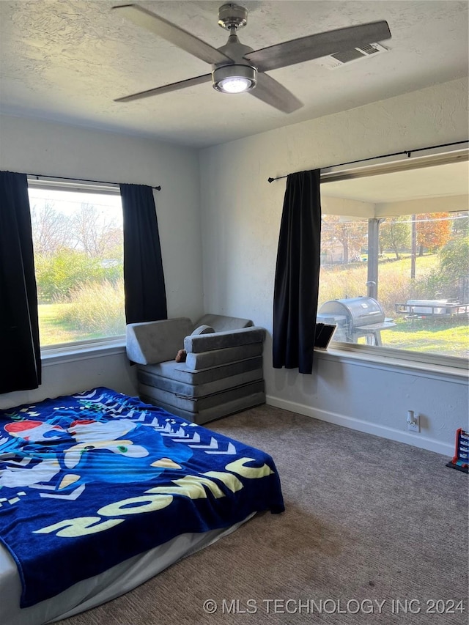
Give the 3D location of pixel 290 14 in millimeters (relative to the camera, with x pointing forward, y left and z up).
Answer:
(2146, -268, 1424)

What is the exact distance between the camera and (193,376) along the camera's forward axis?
378 cm

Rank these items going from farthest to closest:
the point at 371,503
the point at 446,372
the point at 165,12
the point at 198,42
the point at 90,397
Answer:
the point at 90,397 → the point at 446,372 → the point at 371,503 → the point at 165,12 → the point at 198,42

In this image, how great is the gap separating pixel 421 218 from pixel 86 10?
2578 millimetres

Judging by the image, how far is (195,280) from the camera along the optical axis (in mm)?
4992

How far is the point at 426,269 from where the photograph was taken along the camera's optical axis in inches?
135

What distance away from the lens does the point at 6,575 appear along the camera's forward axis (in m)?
1.73

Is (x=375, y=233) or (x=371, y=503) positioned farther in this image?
(x=375, y=233)

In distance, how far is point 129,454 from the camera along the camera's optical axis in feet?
9.06

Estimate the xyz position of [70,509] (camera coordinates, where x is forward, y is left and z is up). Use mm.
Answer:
(2156, 786, -946)

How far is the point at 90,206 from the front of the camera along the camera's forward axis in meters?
4.22

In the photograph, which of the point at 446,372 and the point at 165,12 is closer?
the point at 165,12

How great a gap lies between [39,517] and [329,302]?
2842mm

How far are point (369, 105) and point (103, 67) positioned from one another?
78.1 inches

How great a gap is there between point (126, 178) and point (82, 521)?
128 inches

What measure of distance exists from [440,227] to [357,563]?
7.72 ft

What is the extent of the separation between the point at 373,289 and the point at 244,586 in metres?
2.52

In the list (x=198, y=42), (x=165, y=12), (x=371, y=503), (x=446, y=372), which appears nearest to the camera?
(x=198, y=42)

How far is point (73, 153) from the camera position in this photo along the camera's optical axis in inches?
157

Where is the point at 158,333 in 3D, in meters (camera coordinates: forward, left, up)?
(4.32, 0.73, -0.20)

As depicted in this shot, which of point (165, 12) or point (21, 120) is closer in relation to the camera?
point (165, 12)

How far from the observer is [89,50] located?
2467 mm

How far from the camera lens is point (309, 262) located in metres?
3.83
